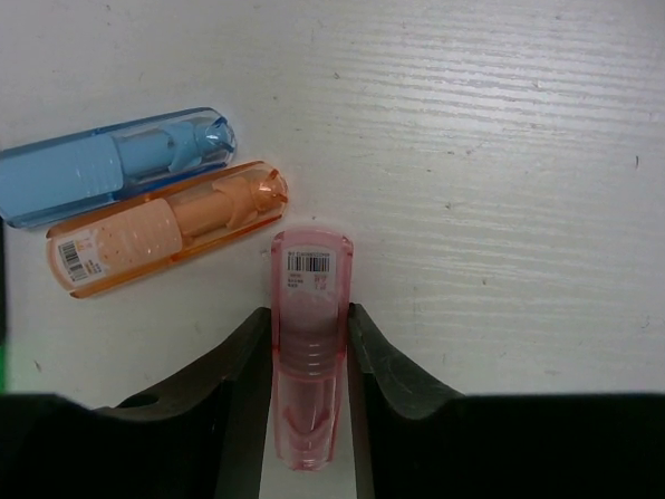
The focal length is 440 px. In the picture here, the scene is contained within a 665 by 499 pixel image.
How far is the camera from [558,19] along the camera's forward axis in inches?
5.42

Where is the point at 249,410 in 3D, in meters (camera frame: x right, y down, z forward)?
(-0.018, 0.034, 0.093)

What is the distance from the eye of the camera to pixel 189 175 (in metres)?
0.14

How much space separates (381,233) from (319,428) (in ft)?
0.23

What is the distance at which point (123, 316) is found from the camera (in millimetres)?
160

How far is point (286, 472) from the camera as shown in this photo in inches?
6.40

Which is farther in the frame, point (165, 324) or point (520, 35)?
point (165, 324)

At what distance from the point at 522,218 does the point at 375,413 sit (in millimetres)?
106

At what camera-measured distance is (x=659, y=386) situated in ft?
0.49

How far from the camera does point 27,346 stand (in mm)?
165

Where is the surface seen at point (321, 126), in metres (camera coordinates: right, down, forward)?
(-0.004, -0.041, 0.147)

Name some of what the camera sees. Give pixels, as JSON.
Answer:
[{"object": "blue clear case", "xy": [114, 181]}, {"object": "clear pink case", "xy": [311, 280]}, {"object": "orange clear case", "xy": [170, 227]}]

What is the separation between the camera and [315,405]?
144mm

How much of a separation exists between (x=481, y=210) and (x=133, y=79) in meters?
0.13

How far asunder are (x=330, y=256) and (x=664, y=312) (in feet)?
0.37

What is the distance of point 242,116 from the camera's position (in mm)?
149
